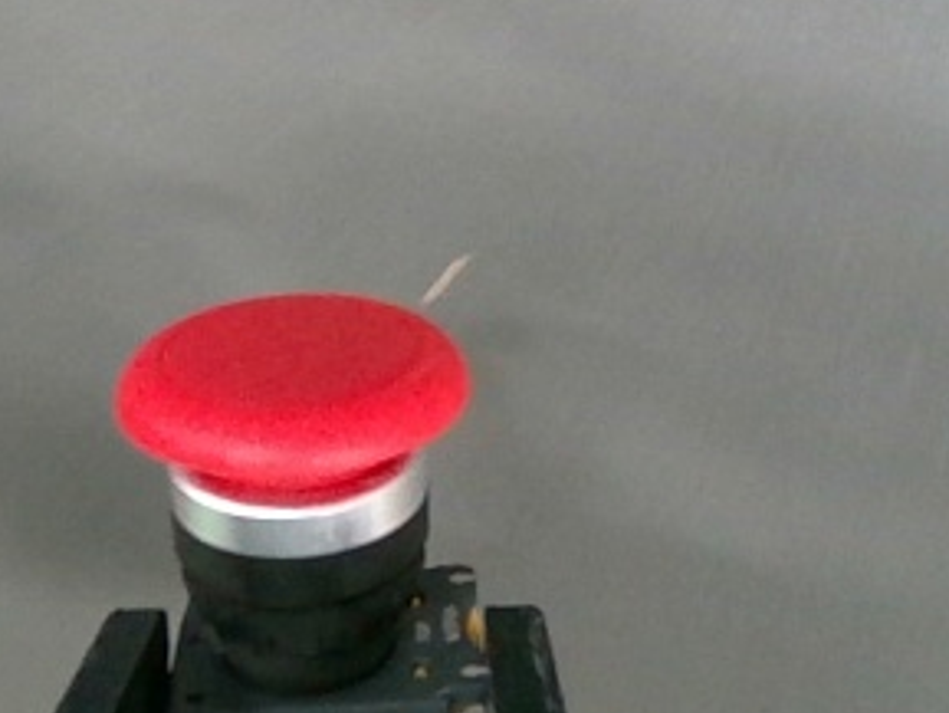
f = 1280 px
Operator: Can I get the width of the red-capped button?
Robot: 38mm.
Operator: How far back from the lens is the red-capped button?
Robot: 136mm.
